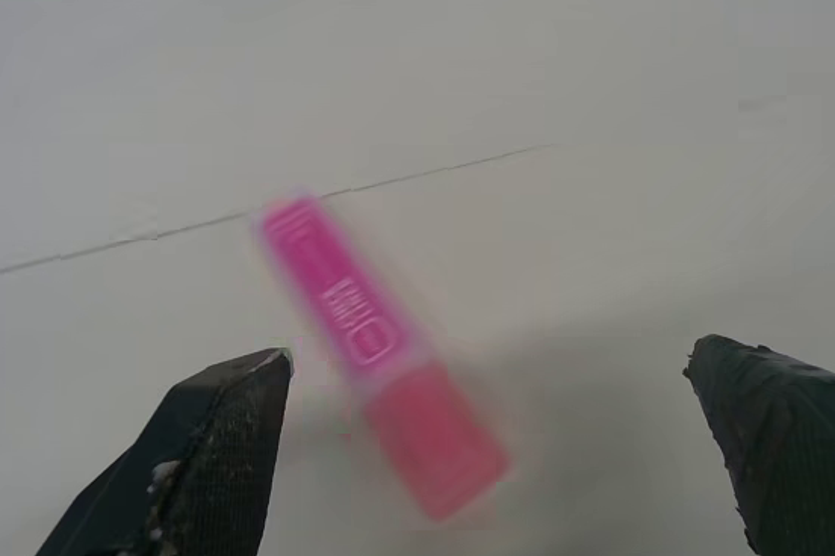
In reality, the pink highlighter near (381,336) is 2.3 cm wide.
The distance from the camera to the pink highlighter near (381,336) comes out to 16.6 cm.
